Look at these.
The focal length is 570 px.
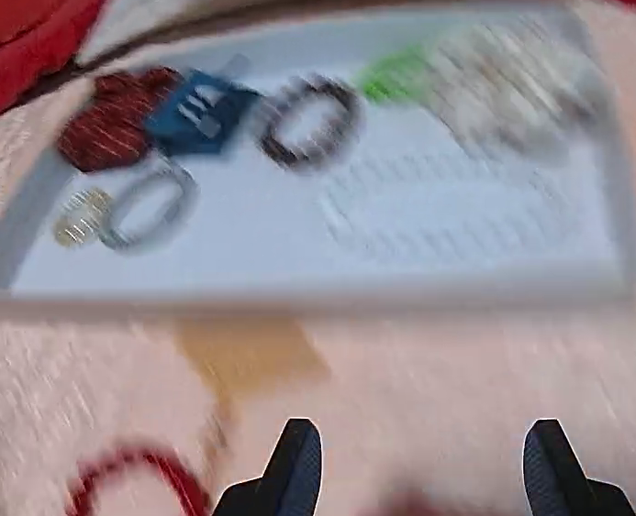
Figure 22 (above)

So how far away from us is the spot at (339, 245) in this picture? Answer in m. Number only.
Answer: 0.252
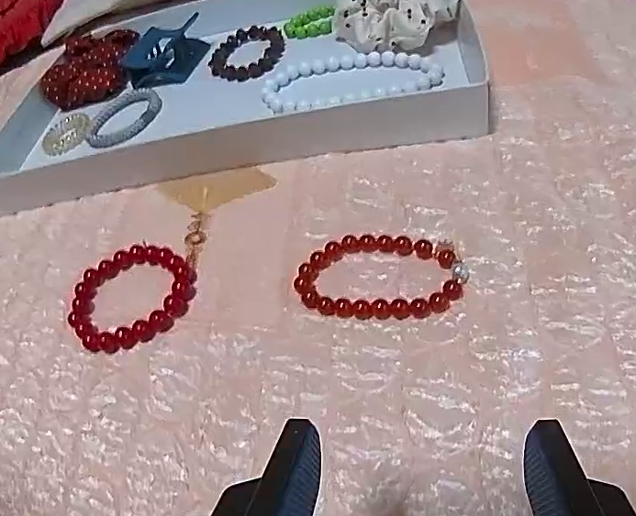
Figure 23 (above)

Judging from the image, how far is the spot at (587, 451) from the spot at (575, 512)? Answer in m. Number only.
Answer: 0.105
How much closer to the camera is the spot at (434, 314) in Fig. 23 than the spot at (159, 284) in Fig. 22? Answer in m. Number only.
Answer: 0.050
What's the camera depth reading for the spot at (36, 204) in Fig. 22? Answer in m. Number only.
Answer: 0.338
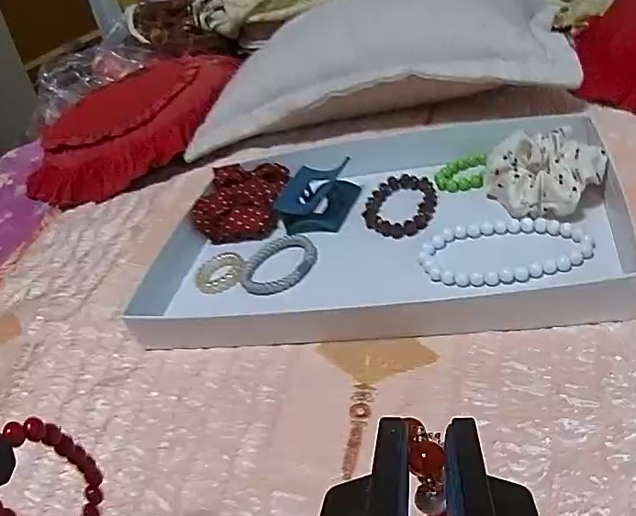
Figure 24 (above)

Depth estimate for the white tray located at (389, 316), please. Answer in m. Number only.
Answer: 0.316
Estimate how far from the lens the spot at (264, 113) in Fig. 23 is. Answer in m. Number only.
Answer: 0.349
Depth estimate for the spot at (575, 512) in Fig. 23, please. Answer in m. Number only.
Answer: 0.077
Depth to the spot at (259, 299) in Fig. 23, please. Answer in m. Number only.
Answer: 0.248
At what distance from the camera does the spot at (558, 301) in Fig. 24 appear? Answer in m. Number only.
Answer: 0.282
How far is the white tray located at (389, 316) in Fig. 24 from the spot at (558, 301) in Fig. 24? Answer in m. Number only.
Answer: 0.094
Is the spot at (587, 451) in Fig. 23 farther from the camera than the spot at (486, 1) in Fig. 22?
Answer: nope
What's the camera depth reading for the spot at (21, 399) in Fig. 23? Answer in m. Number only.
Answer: 0.239
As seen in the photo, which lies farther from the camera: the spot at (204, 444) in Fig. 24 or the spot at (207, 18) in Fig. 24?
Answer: spot at (207, 18) in Fig. 24
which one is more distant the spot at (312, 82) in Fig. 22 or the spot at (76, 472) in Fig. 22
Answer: spot at (312, 82) in Fig. 22
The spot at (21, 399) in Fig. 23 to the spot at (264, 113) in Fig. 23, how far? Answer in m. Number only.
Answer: 0.219
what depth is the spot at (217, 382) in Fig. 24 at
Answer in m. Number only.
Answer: 0.346
